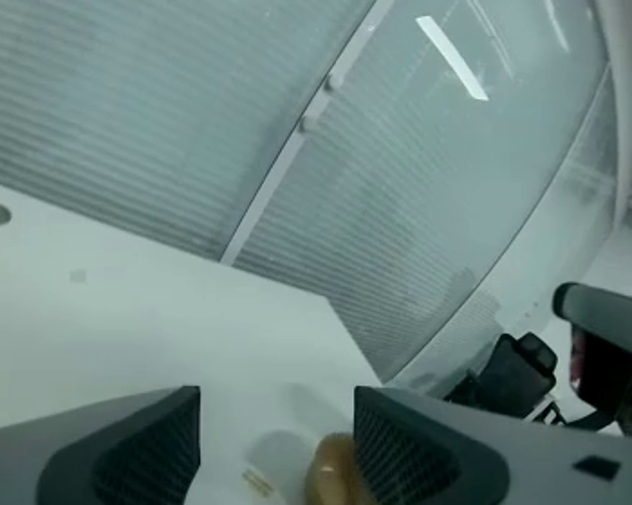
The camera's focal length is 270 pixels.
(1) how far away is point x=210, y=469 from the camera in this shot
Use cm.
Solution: 20.2 centimeters
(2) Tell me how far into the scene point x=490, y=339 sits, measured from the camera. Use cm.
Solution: 155.5 centimeters
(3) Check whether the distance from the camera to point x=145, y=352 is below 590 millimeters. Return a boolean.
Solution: true
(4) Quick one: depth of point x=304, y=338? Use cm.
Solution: 49.8 centimeters
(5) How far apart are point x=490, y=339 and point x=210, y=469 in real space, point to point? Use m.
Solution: 1.841 meters
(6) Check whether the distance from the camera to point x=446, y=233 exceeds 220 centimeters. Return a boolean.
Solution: false
